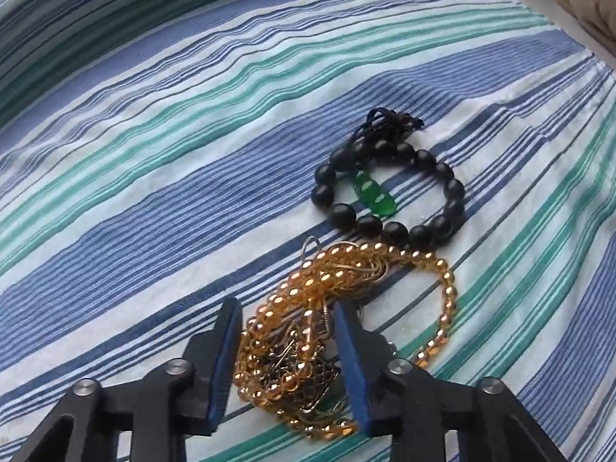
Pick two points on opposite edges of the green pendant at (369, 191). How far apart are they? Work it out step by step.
True size: about 2.8 cm
Edge pixels: (353, 176), (393, 214)
Apparent size = sqrt((393 - 353)^2 + (214 - 176)^2) = 55 px
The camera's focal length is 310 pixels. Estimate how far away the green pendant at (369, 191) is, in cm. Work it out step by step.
Distance = focal length * true size / apparent size = 310 * 2.8 / 55 = 15.8 cm
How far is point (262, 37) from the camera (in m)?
0.229
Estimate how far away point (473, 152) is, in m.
0.166
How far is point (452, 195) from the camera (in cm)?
14.9
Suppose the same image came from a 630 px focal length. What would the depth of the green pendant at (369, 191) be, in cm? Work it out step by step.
Distance = focal length * true size / apparent size = 630 * 2.8 / 55 = 32.1 cm
